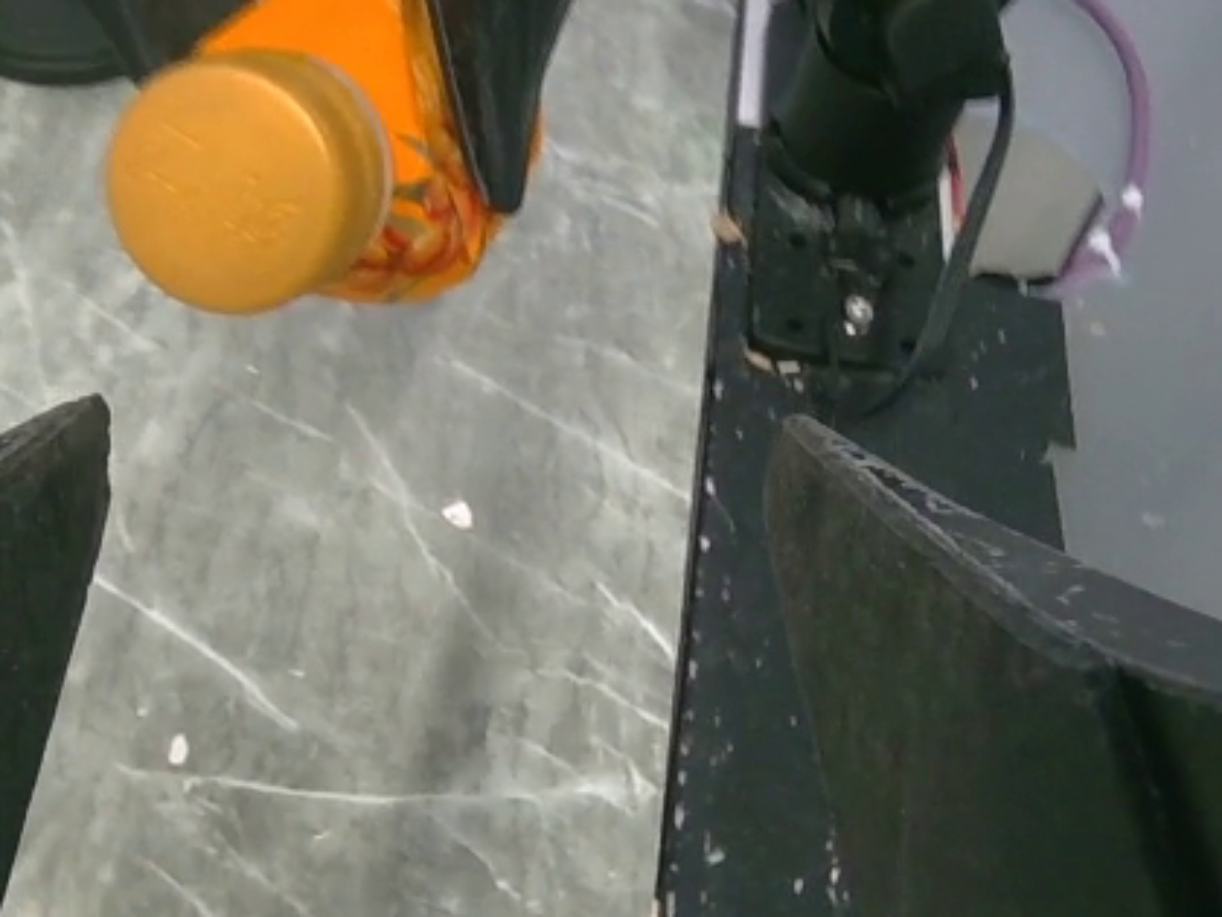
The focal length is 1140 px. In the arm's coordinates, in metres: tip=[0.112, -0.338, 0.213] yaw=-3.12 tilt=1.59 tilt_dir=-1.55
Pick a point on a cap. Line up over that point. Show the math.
Cap: pixel (242, 179)
Spot straight below the gripper: (435, 856)
Error right in the image ~ -0.030 m
Error up in the image ~ 0.039 m
Image right, in the arm's axes = (cos(yaw), sin(yaw)) = (cos(-3.12), sin(-3.12)) = (-1.000, -0.022)
Image up, in the arm's axes = (-sin(yaw), cos(yaw)) = (0.022, -1.000)
Move = error right * image right + error up * image up = -0.030 * (-1.000, -0.022) + 0.039 * (0.022, -1.000) = (0.031, -0.038) m
New position = tip + move = (0.112, -0.338) + (0.031, -0.038) = (0.143, -0.376) m
Distance to move = sqrt(0.031**2 + (-0.038)**2) = 0.049 m
Already lined up (within 0.02 m)? 0.049 >= 0.02, so no
